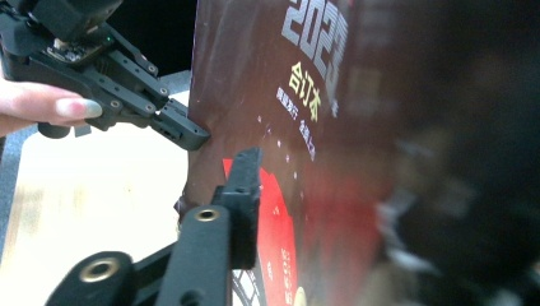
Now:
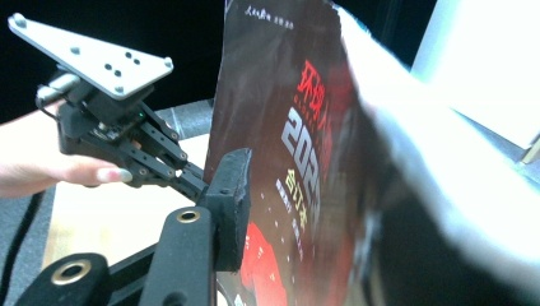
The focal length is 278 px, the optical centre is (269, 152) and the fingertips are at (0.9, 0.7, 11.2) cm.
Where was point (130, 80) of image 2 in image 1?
out of view
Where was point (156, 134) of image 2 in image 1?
[129, 64]
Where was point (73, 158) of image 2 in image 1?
[22, 85]
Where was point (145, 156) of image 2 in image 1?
[117, 87]
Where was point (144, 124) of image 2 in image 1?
[114, 52]
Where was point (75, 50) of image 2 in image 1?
out of view
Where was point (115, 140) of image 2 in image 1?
[76, 64]
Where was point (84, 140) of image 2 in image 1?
[34, 60]
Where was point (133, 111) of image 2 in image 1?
[97, 32]
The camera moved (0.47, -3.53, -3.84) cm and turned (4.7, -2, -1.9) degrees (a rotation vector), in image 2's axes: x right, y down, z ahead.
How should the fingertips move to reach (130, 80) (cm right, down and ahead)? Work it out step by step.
Match in image 1: out of view, so can't triangulate
Depth by eye ≈ 18.4 cm
Right of the camera = (x − centre x) × depth / focal length = (130 − 269) × 18.4 / 278 = -9.2 cm
Down from the camera = (y − centre y) × depth / focal length = (80 − 152) × 18.4 / 278 = -4.8 cm
Offset = (right, down, depth) − fingertips = (-9.2, -4.8, 18.4) − (0.9, 0.7, 11.2) = (-10.1, -5.5, 7.2) cm
Would the fingertips close on that exact spot? no
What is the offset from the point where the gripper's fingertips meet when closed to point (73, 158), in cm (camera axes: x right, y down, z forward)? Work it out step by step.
Match in image 1: (22, 85)
Lens distortion: small
Without the rotation = (22, 85) rotated by (-4.7, 2, 1.9) degrees = (45, 103)
Parallax in y = 103 − 158 = -55 px
Pixels from centre = 103 − 152 = -49 px
Depth = (focal length × move down − pixels from centre × move ahead) / parallax = (278 × (-3.53) − (-49) × (-3.84)) / (-55) = (-981.34 − 188.16) / (-55) = -1169.5 / (-55) = 21.3 cm
Right of the camera ≈ -15.2 cm
Down from the camera ≈ 0.5 cm
Offset = (right, down, depth) − fingertips = (-15.2, 0.5, 21.3) − (0.9, 0.7, 11.2) = (-16.1, -0.2, 10.1) cm
Would the fingertips close on that exact spot? no
